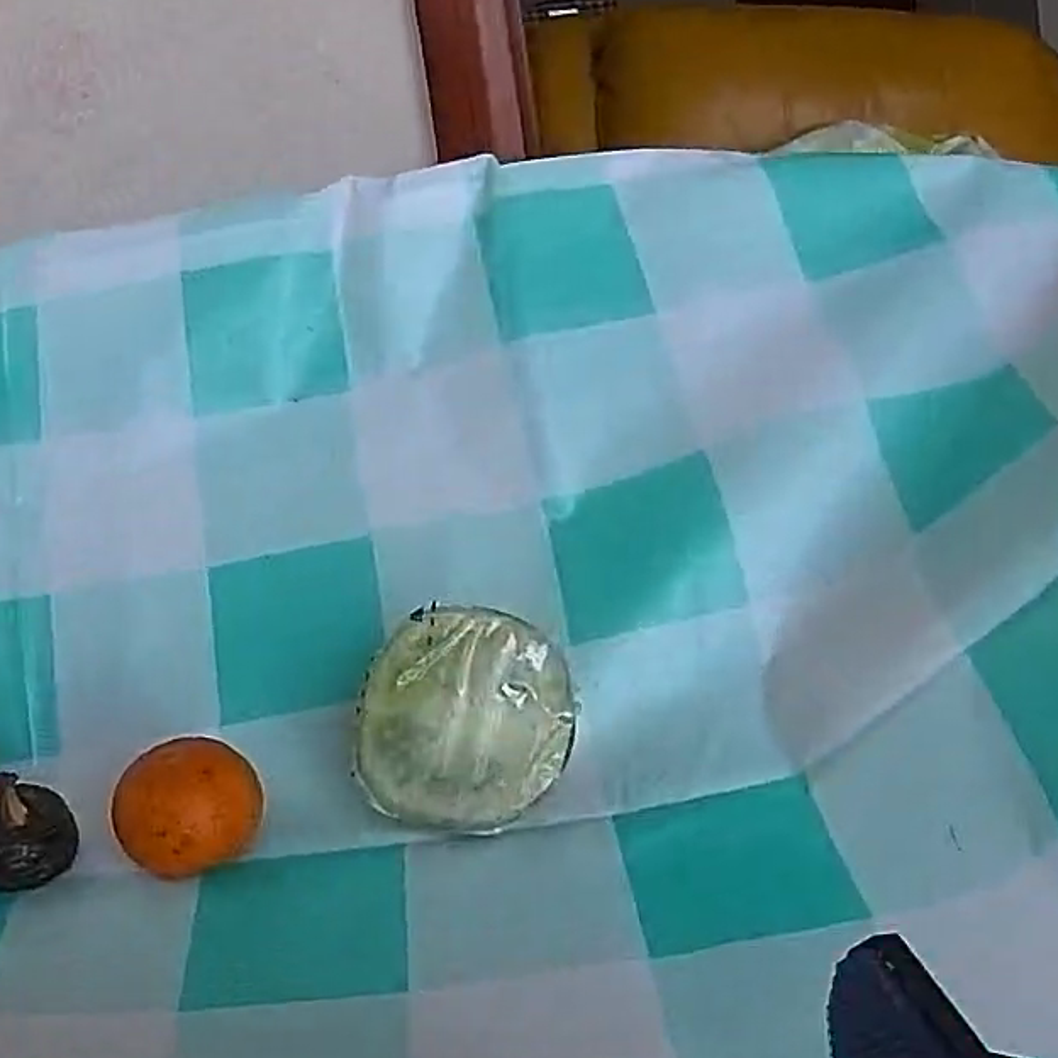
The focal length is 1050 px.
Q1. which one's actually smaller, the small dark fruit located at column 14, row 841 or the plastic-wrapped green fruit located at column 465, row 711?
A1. The small dark fruit

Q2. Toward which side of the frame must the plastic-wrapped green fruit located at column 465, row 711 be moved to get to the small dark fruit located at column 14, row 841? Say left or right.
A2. Left

